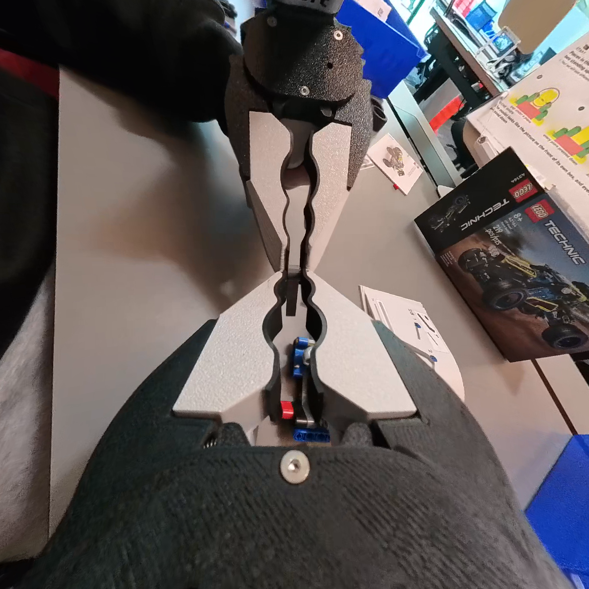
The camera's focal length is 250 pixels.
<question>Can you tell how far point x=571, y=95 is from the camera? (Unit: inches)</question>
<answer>It's 14.5 inches away.</answer>
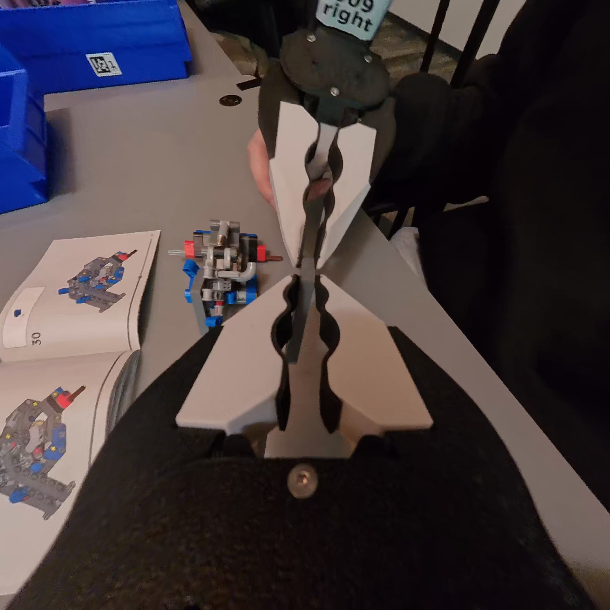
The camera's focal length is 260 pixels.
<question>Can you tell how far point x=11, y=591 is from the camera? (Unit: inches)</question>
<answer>It's 5.6 inches away.</answer>
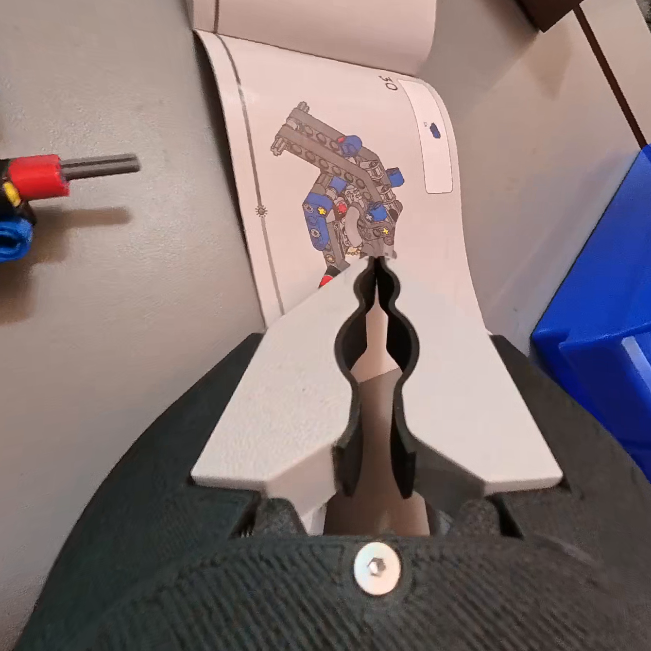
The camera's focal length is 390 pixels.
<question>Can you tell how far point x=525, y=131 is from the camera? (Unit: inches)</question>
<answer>It's 8.7 inches away.</answer>
